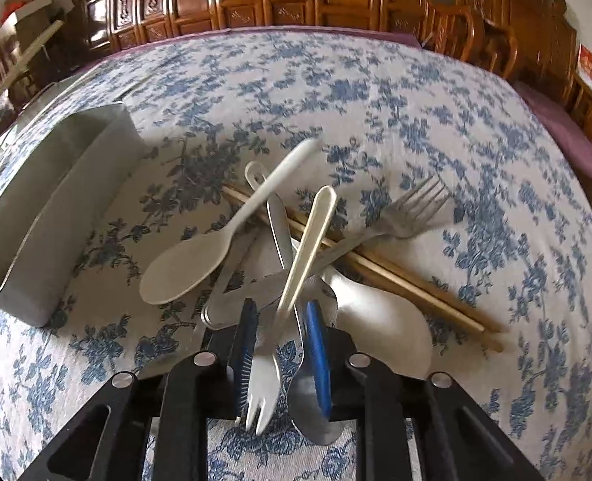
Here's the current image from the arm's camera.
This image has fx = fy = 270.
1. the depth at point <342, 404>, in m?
It's 0.065 metres away.
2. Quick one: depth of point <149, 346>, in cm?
I'd estimate 13.1 centimetres.
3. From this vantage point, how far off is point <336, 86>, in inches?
I'd say 11.2 inches.
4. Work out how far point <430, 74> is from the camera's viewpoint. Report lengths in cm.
It's 33.4 centimetres away.
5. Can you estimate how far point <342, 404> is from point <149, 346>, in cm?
About 11.9 centimetres, straight-line.
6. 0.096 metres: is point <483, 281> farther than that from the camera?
Yes
